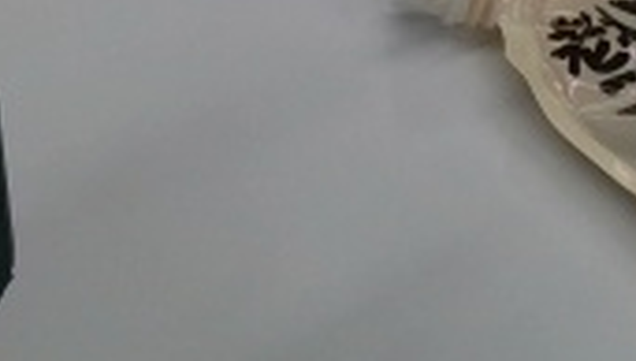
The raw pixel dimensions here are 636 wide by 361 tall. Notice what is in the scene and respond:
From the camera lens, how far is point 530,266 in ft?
0.592

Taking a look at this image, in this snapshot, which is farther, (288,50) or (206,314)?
(288,50)

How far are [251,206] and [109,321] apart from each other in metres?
0.041

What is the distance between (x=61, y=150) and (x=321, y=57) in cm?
7.2

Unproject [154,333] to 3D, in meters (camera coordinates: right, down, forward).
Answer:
(-0.035, 0.032, 0.174)

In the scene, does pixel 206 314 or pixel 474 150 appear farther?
pixel 474 150

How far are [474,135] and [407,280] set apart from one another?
0.043 m

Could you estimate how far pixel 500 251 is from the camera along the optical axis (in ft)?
0.599

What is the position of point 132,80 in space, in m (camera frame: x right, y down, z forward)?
(-0.050, -0.027, 0.214)

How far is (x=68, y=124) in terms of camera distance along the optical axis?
20.6 centimetres

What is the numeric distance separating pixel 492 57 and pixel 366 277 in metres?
0.073

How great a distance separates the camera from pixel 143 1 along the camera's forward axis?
23.1 cm

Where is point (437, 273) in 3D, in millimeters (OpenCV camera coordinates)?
(25, 20, 180)

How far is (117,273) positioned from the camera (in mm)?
182

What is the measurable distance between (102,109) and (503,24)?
107mm

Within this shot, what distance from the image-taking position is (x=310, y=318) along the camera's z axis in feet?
0.575

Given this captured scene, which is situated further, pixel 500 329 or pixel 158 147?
pixel 158 147

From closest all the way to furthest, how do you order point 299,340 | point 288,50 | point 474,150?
point 299,340, point 474,150, point 288,50

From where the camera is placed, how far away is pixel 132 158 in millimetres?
199

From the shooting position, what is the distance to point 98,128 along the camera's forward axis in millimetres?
205

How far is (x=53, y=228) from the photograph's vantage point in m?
0.189

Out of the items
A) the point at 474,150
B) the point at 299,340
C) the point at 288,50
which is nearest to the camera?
the point at 299,340
